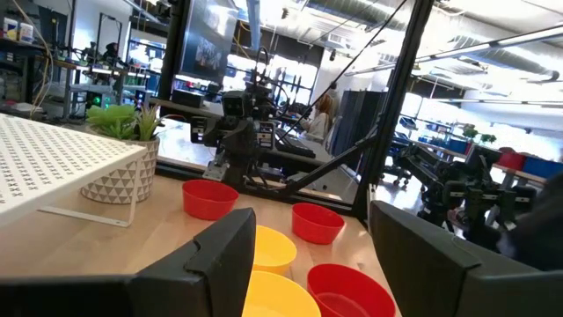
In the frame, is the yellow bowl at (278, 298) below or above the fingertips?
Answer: Below.
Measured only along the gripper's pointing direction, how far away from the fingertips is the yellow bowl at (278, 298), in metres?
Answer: 0.184m.
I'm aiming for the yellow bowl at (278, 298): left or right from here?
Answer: Left.
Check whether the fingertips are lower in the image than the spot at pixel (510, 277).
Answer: No.
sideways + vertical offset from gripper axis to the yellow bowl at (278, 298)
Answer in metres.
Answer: Left by 0.018m, down by 0.233m.
